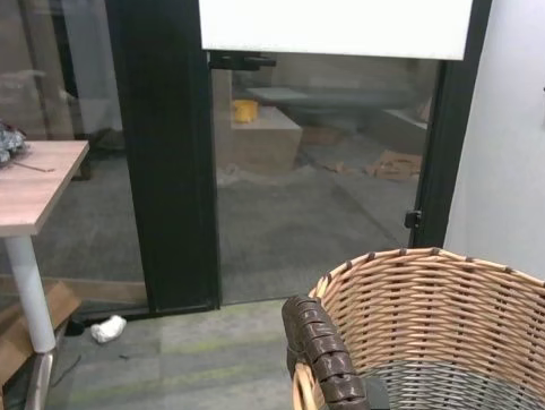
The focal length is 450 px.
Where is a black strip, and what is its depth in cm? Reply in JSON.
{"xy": [458, 75], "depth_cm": 175.9}
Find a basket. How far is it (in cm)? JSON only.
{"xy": [526, 373], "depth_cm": 31.9}
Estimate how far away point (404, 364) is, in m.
0.340
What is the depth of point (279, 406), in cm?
145.4
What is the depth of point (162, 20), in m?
1.363
